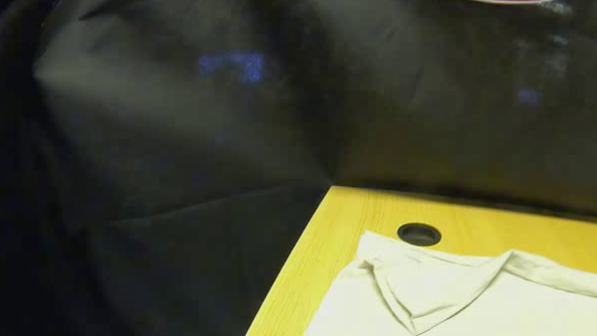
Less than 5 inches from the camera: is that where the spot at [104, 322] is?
no

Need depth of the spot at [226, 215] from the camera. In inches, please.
5.7 inches

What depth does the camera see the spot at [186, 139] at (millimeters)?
132 millimeters

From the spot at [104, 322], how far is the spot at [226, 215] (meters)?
0.140 meters

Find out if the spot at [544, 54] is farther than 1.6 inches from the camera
yes

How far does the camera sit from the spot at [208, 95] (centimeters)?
12.2 centimeters

